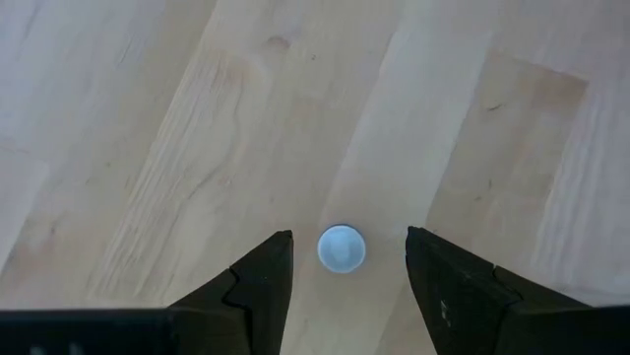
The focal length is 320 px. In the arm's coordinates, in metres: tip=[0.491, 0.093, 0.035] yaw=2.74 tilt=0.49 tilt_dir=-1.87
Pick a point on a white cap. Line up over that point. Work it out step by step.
White cap: at (342, 245)
Going straight down, the gripper lands at: (345, 234)
Error right in the image: about -0.001 m
Error up in the image: about -0.005 m
Image right, in the arm's axes = (cos(yaw), sin(yaw)) = (cos(2.74), sin(2.74)) = (-0.920, 0.391)
Image up, in the arm's axes = (-sin(yaw), cos(yaw)) = (-0.391, -0.920)
Move = error right * image right + error up * image up = -0.001 * (-0.920, 0.391) + (-0.005) * (-0.391, -0.920) = (0.003, 0.004) m
New position = tip + move = (0.491, 0.093) + (0.003, 0.004) = (0.494, 0.097) m
Length of the move = sqrt(0.003^2 + 0.004^2) = 0.005 m
Already lined up (within 0.02 m)? 0.005 < 0.02, so yes
